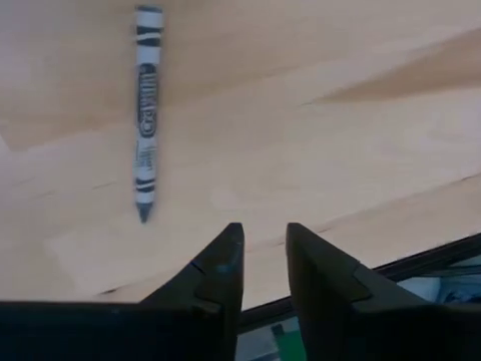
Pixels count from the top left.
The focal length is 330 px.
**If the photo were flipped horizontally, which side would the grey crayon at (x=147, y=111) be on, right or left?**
right

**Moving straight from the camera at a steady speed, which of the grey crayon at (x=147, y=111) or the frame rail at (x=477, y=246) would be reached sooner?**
the grey crayon

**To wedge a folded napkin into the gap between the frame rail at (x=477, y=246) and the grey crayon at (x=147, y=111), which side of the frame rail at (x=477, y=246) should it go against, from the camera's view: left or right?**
left

